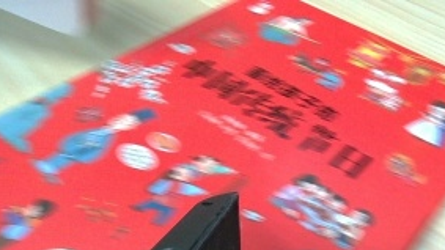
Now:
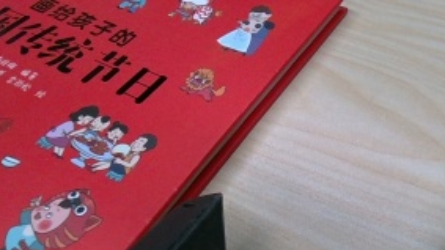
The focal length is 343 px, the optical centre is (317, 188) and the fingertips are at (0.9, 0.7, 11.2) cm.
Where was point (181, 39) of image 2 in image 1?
[376, 122]
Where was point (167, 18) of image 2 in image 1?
[361, 100]
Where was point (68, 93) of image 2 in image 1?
[290, 159]
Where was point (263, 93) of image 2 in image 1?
out of view
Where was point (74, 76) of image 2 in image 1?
[293, 143]
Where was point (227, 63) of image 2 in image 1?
[421, 152]
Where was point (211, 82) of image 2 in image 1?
[410, 168]
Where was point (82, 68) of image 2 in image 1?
[299, 137]
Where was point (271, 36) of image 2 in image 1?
out of view
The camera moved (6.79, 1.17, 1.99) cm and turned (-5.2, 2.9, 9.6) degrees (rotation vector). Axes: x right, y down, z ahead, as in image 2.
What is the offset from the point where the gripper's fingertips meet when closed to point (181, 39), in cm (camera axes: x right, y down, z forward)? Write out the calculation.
Same point in image 1: (376, 122)
Lens distortion: small
Without the rotation = (376, 122) rotated by (5.2, -2.9, -9.6) degrees = (345, 82)
Disparity in x = 345 − 181 = 164 px
Pixels from centre = 345 − 317 = 28 px
Depth = (focal length × move right − pixels from centre × move ahead) ÷ disparity = (343 × 6.79 − 28 × 1.99) ÷ 164 = (2328.97 − 55.72) ÷ 164 = 2273.25 ÷ 164 = 13.9 cm
Right of the camera = (x − centre x) × depth ÷ focal length = (181 − 317) × 13.9 ÷ 343 = -5.5 cm
Down from the camera = (y − centre y) × depth ÷ focal length = (39 − 188) × 13.9 ÷ 343 = -6.0 cm
Offset = (right, down, depth) − fingertips = (-5.5, -6.0, 13.9) − (0.9, 0.7, 11.2) = (-6.4, -6.7, 2.7) cm
Between the fingers? no
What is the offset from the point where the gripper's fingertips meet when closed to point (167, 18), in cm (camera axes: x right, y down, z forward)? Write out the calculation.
Same point in image 1: (361, 100)
Lens distortion: small
Without the rotation = (361, 100) rotated by (5.2, -2.9, -9.6) degrees = (326, 62)
Disparity in x = 326 − 167 = 159 px
Pixels from centre = 326 − 317 = 9 px
Depth = (focal length × move right − pixels from centre × move ahead) ÷ disparity = (343 × 6.79 − 9 × 1.99) ÷ 159 = (2328.97 − 17.91) ÷ 159 = 2311.06 ÷ 159 = 14.5 cm
Right of the camera = (x − centre x) × depth ÷ focal length = (167 − 317) × 14.5 ÷ 343 = -6.3 cm
Down from the camera = (y − centre y) × depth ÷ focal length = (18 − 188) × 14.5 ÷ 343 = -7.2 cm
Offset = (right, down, depth) − fingertips = (-6.3, -7.2, 14.5) − (0.9, 0.7, 11.2) = (-7.2, -7.9, 3.3) cm
Between the fingers? no
